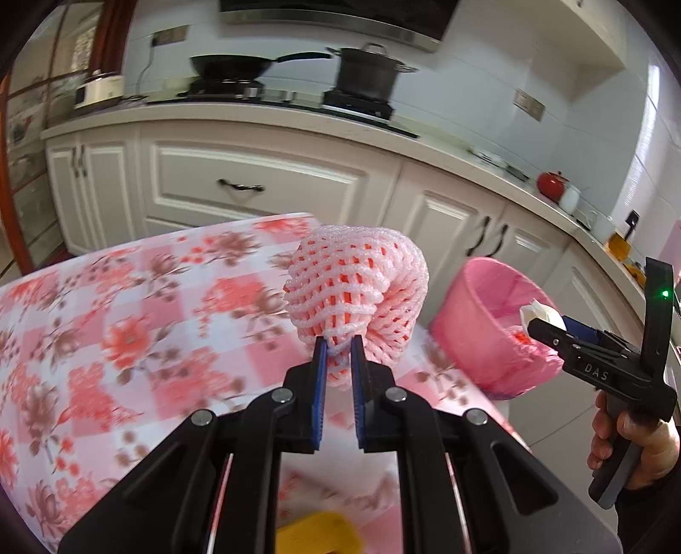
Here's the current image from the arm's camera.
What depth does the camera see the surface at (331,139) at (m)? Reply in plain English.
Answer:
The z-distance from the camera to the surface at (331,139) is 0.508 m.
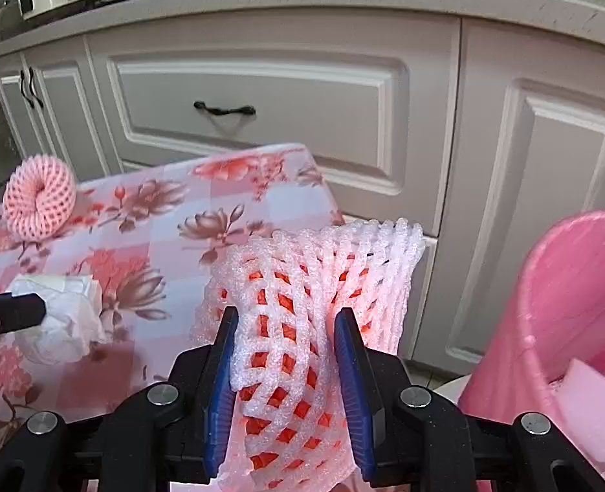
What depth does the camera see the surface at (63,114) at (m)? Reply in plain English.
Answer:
The z-distance from the camera to the surface at (63,114) is 0.898 m.
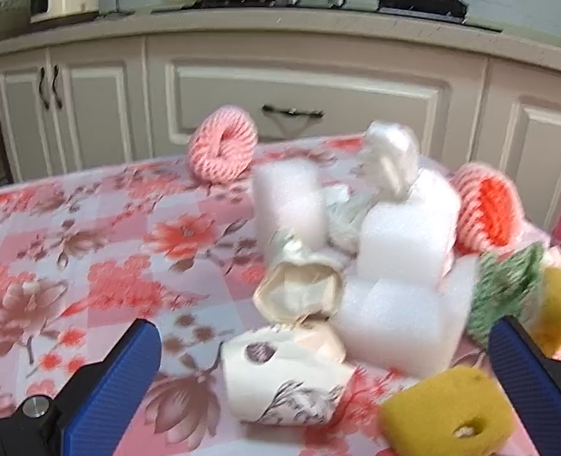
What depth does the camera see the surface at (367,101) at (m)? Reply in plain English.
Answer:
The z-distance from the camera to the surface at (367,101) is 0.715 m.
